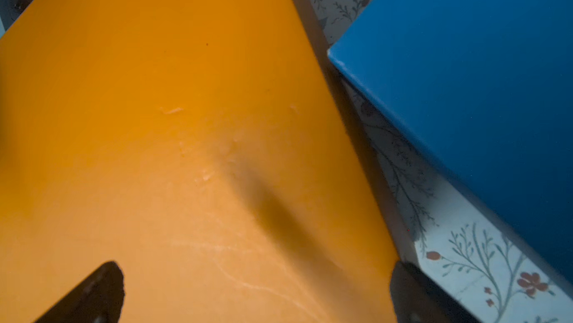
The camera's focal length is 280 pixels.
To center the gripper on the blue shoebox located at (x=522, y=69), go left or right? Right
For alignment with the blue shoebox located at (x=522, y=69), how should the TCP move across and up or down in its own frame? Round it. Right by 8 centimetres and up by 6 centimetres
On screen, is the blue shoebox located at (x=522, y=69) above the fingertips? Yes
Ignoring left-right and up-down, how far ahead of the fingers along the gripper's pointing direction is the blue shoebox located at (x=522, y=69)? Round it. 2 centimetres
